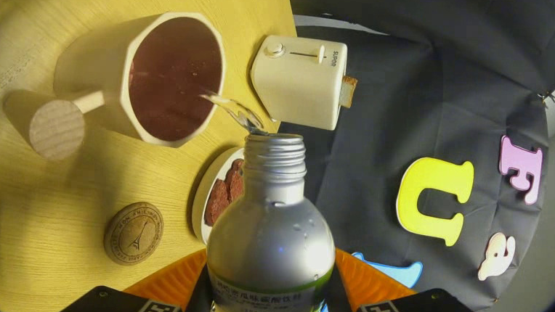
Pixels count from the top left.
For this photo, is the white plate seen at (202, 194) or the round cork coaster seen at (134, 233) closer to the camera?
When the white plate seen at (202, 194) and the round cork coaster seen at (134, 233) are compared by distance to the camera, the closer is the round cork coaster.
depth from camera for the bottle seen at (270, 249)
The depth of the bottle seen at (270, 249) is 8.8 cm.
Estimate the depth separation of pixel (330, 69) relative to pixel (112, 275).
The depth gap between pixel (112, 275) and the farther pixel (330, 69) is 16.7 cm.
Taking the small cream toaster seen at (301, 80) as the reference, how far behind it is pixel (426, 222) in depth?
Relative to the small cream toaster seen at (301, 80), pixel (426, 222) is further back by 25.4 cm.
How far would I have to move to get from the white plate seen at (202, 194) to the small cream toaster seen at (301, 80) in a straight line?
Between the white plate seen at (202, 194) and the small cream toaster seen at (301, 80), the distance is 25.9 cm.
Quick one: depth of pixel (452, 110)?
From the lens, pixel (452, 110) is about 69.6 cm away.
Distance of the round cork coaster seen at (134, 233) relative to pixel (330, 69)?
distance from pixel (330, 69) to the round cork coaster seen at (134, 233) is roughly 39.1 cm
